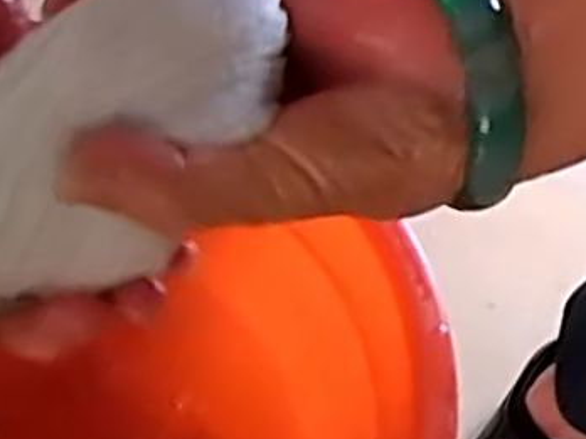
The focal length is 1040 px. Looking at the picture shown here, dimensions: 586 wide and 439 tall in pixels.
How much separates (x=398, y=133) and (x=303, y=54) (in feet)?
0.119

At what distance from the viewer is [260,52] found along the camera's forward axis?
258 millimetres

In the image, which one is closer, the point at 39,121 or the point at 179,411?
the point at 39,121

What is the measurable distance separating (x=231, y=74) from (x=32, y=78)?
0.047 metres

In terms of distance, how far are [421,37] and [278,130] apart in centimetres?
4.3

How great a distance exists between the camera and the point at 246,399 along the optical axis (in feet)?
1.596

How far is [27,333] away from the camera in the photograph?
0.909ft

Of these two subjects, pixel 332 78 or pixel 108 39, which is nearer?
pixel 108 39

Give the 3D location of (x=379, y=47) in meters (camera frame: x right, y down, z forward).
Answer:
(0.022, -0.044, 0.264)

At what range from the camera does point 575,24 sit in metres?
0.249

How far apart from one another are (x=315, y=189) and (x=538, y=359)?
0.439 m

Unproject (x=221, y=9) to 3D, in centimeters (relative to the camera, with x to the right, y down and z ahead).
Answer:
(-1.7, -5.1, 25.1)

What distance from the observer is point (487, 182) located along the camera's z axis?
267 mm

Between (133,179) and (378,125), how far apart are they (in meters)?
0.062

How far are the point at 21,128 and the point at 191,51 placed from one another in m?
0.044

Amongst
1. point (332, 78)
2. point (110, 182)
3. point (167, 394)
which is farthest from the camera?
point (167, 394)

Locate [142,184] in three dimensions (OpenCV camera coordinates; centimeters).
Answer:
(-3.5, -0.8, 24.2)

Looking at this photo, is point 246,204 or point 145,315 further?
point 145,315

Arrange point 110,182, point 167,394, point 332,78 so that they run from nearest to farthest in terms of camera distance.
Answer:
point 110,182
point 332,78
point 167,394

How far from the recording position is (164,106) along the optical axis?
0.245 m

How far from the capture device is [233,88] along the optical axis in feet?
0.828

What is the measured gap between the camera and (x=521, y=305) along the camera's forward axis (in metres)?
0.678

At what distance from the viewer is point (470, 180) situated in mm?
266
